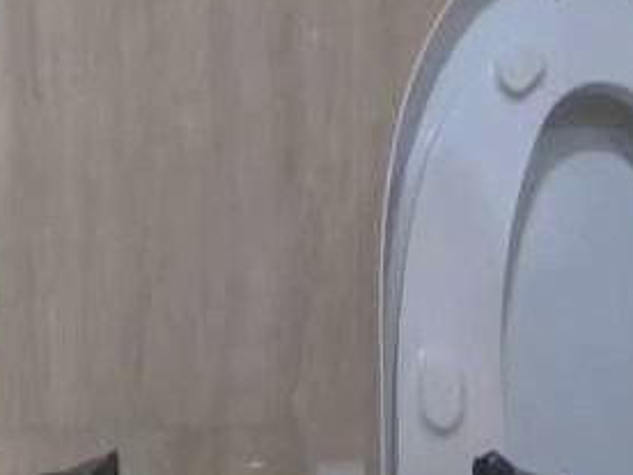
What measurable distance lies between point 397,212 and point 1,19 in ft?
1.752

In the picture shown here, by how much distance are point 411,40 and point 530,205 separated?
305 mm

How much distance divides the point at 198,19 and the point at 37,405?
1.302 feet

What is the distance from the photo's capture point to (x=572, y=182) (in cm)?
66.2

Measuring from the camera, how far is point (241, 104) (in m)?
0.888

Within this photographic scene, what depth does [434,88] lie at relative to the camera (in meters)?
0.635

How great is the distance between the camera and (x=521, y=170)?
24.05 inches

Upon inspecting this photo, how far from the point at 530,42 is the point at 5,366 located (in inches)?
25.43

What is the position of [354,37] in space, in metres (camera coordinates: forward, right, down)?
(0.900, 0.042, -0.179)

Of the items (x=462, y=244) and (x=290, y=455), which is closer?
(x=462, y=244)

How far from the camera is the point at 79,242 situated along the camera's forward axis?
0.876 m

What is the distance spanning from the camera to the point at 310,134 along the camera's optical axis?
89.9 centimetres

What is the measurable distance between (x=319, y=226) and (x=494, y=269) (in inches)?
13.51

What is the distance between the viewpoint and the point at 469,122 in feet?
2.039

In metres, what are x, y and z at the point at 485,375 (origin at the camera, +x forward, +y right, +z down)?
(0.569, 0.124, 0.078)

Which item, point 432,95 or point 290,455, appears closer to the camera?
point 432,95

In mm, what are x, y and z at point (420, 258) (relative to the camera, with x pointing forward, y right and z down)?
(591, 79, 12)

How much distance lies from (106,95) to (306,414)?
14.75 inches

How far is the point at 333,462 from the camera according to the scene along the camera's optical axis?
916mm

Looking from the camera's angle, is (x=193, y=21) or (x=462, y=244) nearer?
(x=462, y=244)

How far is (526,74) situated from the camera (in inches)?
24.59
